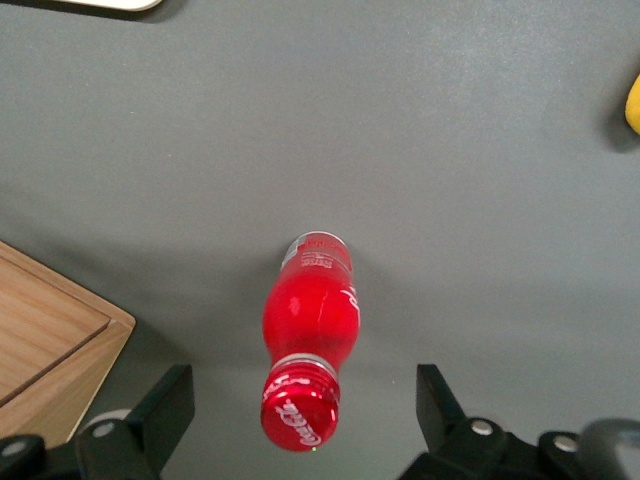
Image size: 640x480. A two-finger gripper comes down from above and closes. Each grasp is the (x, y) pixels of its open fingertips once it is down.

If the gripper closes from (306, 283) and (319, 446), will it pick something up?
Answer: Yes

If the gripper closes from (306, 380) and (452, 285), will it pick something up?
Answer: No

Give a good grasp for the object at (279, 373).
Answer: [[243, 366], [362, 375]]

